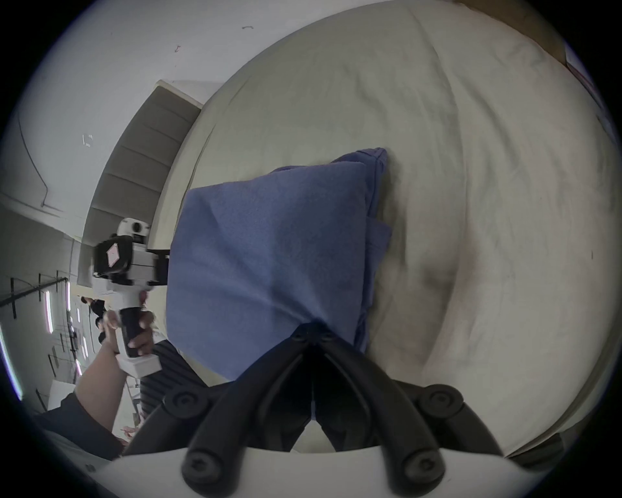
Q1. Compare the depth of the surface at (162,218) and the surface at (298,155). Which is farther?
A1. surface at (162,218)

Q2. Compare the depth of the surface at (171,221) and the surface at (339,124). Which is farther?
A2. surface at (171,221)

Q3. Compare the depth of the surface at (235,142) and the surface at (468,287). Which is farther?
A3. surface at (235,142)

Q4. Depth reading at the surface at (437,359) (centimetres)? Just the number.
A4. 7.4

